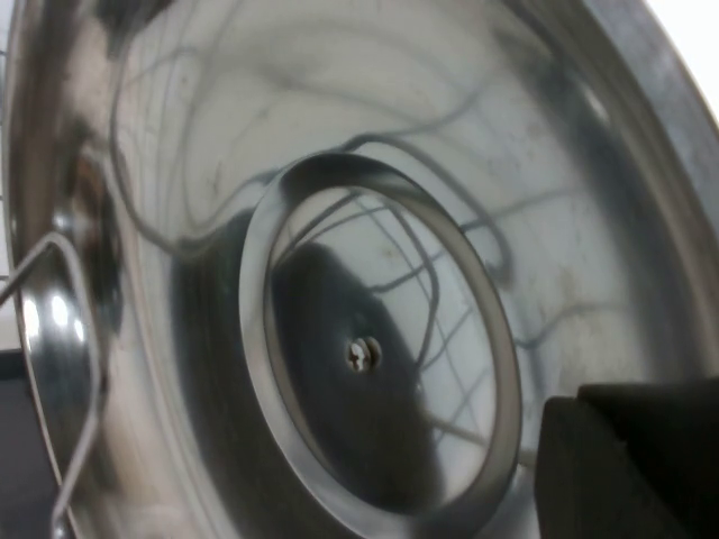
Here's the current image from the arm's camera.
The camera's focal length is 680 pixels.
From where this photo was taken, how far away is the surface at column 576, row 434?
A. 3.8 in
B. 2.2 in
A. 3.8 in
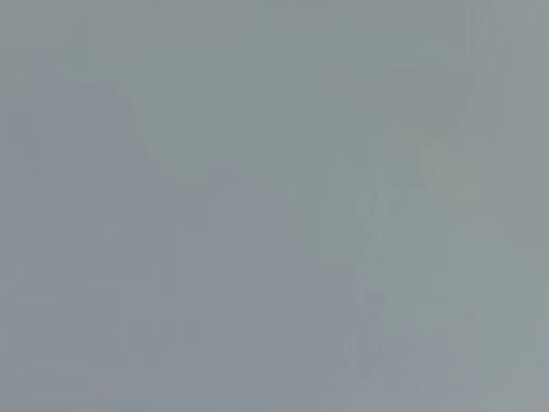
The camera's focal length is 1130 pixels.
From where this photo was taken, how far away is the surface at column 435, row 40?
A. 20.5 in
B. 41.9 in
A. 20.5 in
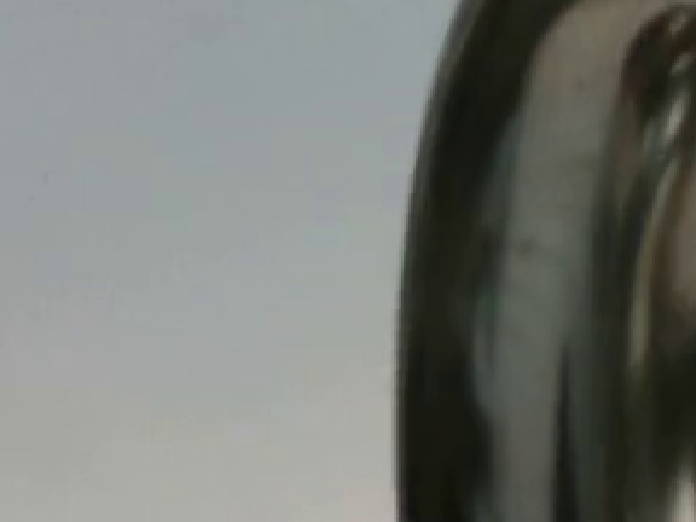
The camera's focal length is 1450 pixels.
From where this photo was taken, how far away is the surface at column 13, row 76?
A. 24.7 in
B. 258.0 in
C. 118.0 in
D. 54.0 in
A. 24.7 in
